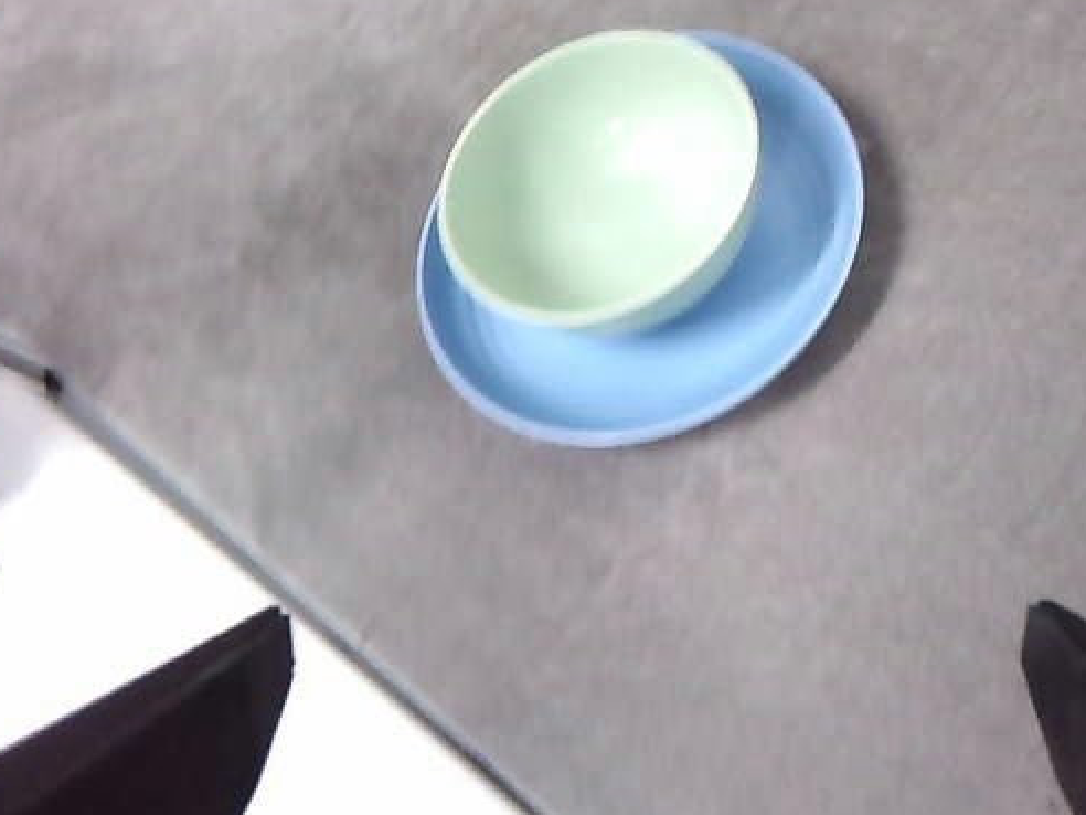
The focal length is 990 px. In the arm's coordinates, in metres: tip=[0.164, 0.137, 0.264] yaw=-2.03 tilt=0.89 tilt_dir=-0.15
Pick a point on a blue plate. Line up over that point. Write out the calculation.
Blue plate: pixel (563, 387)
Where the gripper would land: (915, 803)
Offset right in the picture ≈ -0.127 m
Offset up in the picture ≈ 0.164 m
Picture right, in the arm's axes = (cos(yaw), sin(yaw)) = (cos(-2.03), sin(-2.03)) = (-0.443, -0.896)
Picture up, in the arm's axes = (-sin(yaw), cos(yaw)) = (0.896, -0.443)
Move = offset right × picture right + offset up × picture up = -0.127 × (-0.443, -0.896) + 0.164 × (0.896, -0.443) = (0.203, 0.041) m
Goal = tip + move = (0.164, 0.137) + (0.203, 0.041) = (0.367, 0.178) m
Distance to move = √(0.203² + 0.041²) = 0.207 m
Already lined up (within 0.02 m)? 0.207 ≥ 0.02, so no
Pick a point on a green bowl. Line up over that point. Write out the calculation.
Green bowl: pixel (599, 184)
Where the gripper would land: (915, 803)
Offset right in the picture ≈ -0.110 m
Offset up in the picture ≈ 0.259 m
Picture right, in the arm's axes = (cos(yaw), sin(yaw)) = (cos(-2.03), sin(-2.03)) = (-0.443, -0.896)
Picture up, in the arm's axes = (-sin(yaw), cos(yaw)) = (0.896, -0.443)
Move = offset right × picture right + offset up × picture up = -0.110 × (-0.443, -0.896) + 0.259 × (0.896, -0.443) = (0.281, -0.016) m
Goal = tip + move = (0.164, 0.137) + (0.281, -0.016) = (0.445, 0.121) m
Distance to move = √(0.281² + (-0.016)²) = 0.281 m
Already lined up (within 0.02 m)? 0.281 ≥ 0.02, so no
